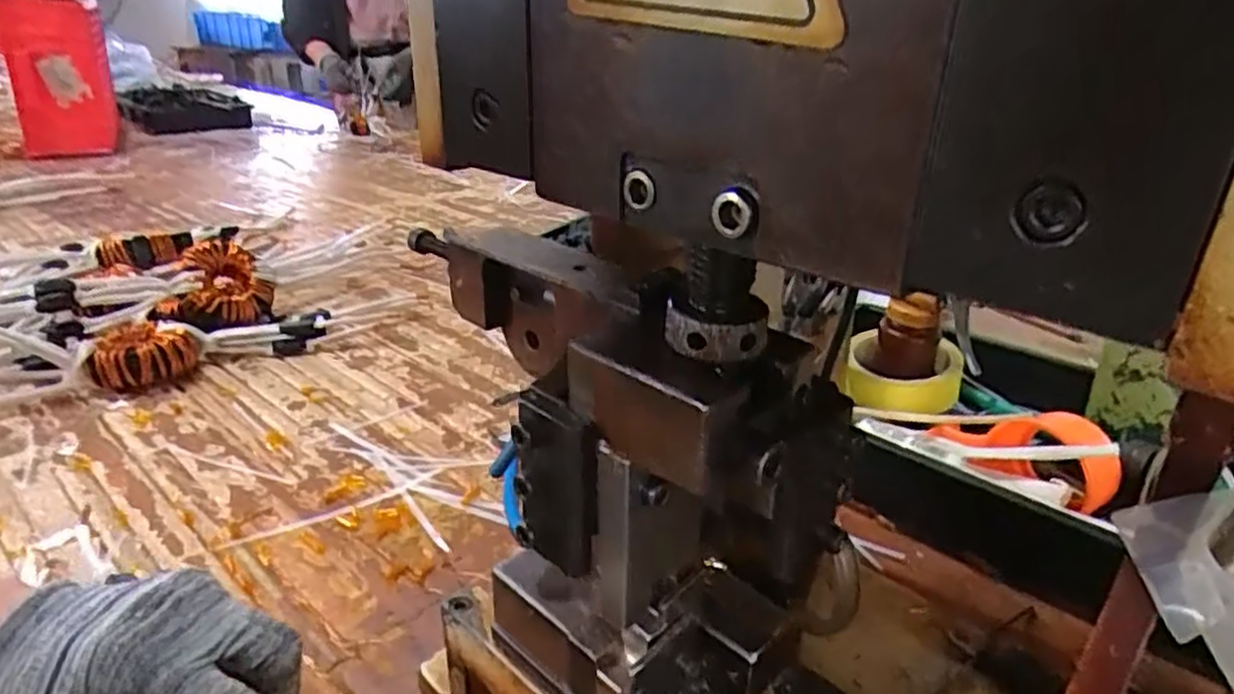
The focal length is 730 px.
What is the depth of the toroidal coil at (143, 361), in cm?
69.9
